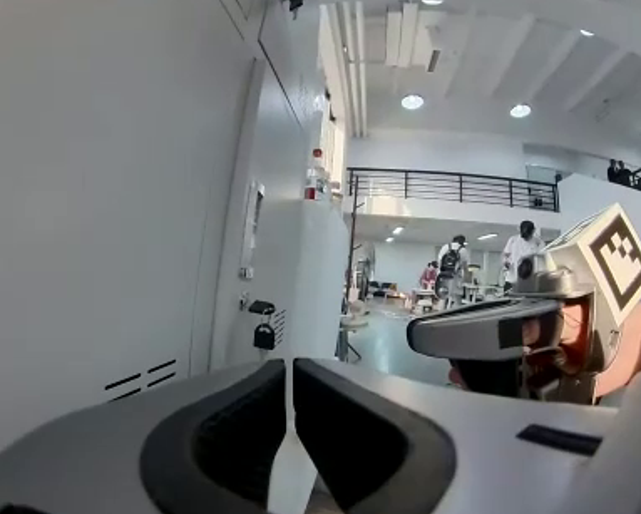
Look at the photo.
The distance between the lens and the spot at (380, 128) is 595.9 cm.
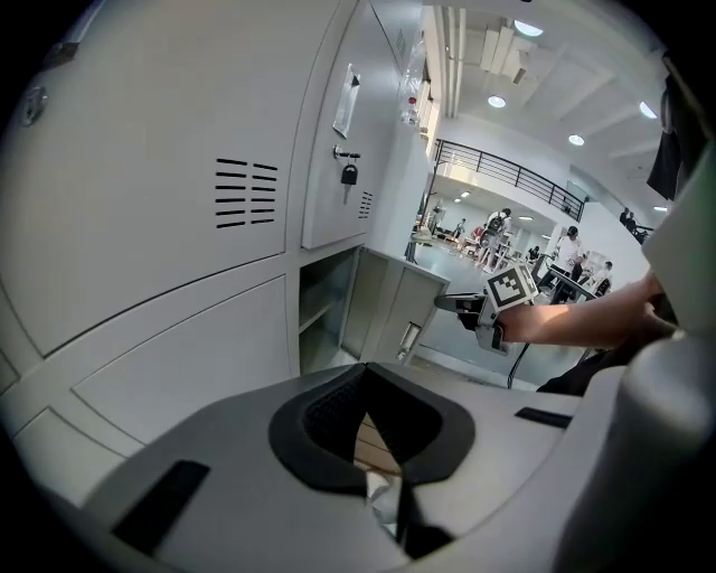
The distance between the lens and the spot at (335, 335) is 68.8 cm.
